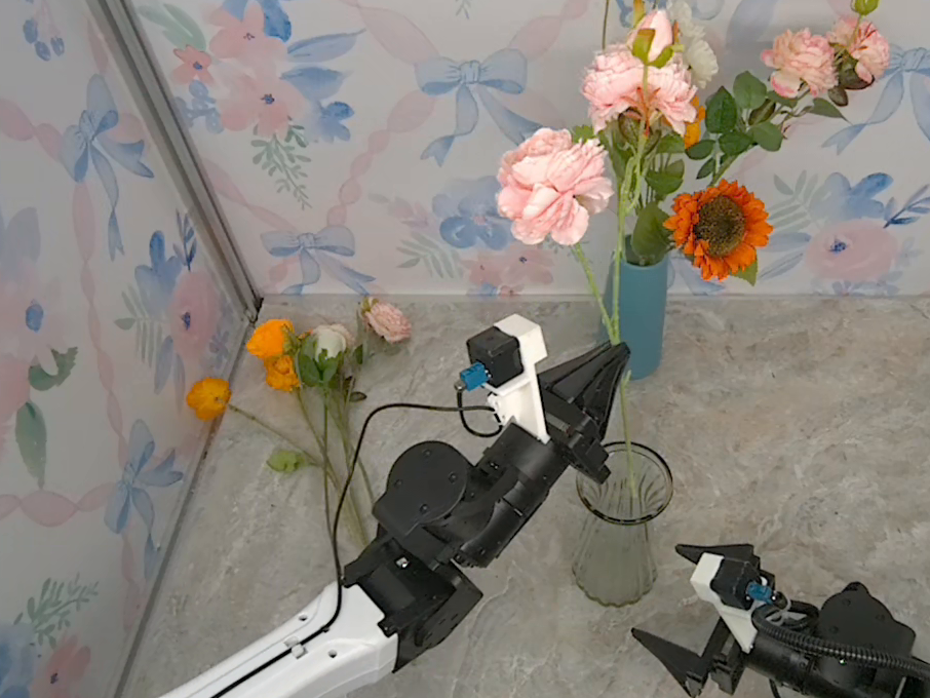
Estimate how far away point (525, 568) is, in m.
0.945
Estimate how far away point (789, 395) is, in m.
1.124
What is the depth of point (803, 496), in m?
1.017
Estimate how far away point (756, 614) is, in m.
0.680
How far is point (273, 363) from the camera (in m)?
1.118
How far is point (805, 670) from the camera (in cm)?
65.7
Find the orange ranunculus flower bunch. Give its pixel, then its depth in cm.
(270, 341), 111.6 cm
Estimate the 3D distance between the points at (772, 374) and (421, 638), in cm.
74.8
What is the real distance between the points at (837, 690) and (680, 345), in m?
0.637
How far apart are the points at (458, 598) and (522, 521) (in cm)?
7.2
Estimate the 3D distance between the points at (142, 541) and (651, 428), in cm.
68.6
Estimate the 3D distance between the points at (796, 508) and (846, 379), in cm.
24.6
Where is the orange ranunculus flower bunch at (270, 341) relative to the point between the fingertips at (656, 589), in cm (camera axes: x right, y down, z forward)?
-52.1, -26.0, 37.2
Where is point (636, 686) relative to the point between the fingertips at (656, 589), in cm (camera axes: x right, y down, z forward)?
-0.9, 14.0, 11.6
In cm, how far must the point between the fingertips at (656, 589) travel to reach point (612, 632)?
18.2
